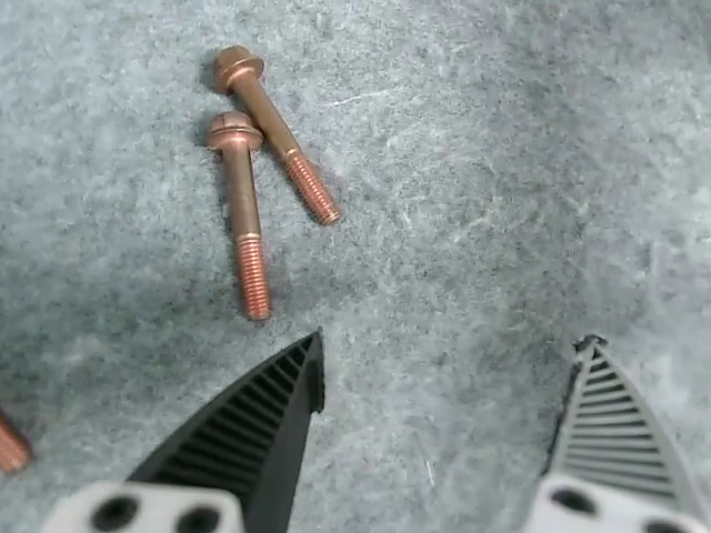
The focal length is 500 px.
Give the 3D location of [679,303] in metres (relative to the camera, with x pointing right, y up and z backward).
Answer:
(0.133, -0.016, -0.208)

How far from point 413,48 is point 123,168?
130 millimetres

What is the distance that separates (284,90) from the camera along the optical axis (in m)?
0.204

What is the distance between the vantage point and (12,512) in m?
0.154

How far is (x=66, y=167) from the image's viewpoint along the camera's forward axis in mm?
182

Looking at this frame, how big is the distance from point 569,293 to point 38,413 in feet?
0.639

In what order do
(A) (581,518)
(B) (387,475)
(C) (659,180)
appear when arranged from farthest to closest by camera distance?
(C) (659,180), (B) (387,475), (A) (581,518)

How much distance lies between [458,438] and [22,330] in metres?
0.153

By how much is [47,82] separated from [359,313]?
146mm

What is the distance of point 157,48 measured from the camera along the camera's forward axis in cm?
20.0

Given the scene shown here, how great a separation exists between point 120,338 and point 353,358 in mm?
80

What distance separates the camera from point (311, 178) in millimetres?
189

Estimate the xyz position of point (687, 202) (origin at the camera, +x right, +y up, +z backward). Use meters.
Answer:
(0.146, 0.028, -0.222)

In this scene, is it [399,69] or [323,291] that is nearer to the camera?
[323,291]

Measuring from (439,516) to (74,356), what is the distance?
13.4 centimetres

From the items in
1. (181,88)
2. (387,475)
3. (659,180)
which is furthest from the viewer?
(659,180)

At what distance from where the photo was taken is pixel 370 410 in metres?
0.177

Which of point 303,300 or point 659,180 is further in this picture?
point 659,180

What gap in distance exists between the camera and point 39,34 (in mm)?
194

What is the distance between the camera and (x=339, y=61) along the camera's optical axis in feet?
0.695

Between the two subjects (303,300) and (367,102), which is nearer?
(303,300)

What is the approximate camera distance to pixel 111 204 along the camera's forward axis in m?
0.181

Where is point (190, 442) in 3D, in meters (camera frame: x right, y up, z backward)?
(-0.030, -0.032, -0.091)
